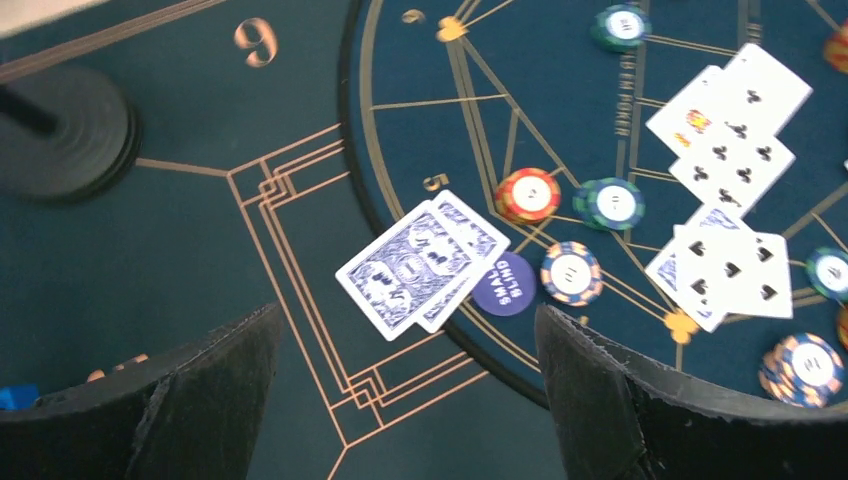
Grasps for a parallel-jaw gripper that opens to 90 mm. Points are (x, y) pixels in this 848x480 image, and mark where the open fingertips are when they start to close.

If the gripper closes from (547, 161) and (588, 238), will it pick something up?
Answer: No

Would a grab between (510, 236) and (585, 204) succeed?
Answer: No

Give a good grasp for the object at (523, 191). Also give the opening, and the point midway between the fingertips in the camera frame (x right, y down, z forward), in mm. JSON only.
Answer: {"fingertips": [[490, 174], [557, 225]], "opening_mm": 64, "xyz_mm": [70, -33, 325]}

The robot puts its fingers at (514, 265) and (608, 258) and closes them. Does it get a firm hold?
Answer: Yes

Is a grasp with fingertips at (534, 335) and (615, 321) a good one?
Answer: No

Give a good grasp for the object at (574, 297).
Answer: [[546, 233], [585, 319]]

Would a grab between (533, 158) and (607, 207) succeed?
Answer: No

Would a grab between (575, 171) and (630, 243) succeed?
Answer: Yes

